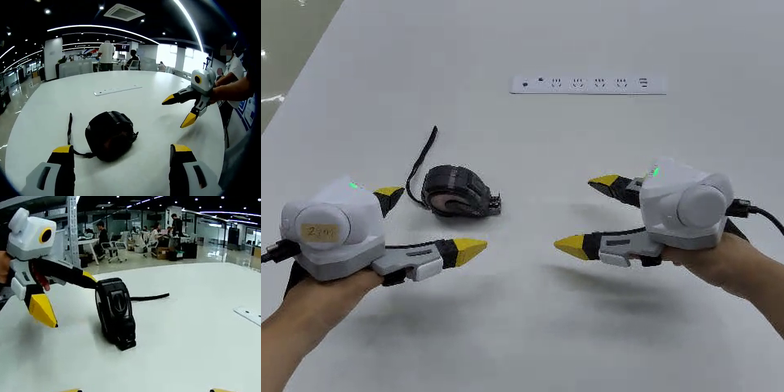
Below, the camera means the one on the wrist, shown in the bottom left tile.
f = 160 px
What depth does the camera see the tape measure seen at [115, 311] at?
That's 22.8 cm.
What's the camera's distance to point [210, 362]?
19.0 cm, roughly.
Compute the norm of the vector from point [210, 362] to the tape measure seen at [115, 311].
They're about 15.0 cm apart.
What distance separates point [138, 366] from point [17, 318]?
Around 32.7 cm.
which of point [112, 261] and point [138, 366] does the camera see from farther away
Point [112, 261] is deeper.
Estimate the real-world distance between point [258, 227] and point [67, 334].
My estimate is 707.1 cm.
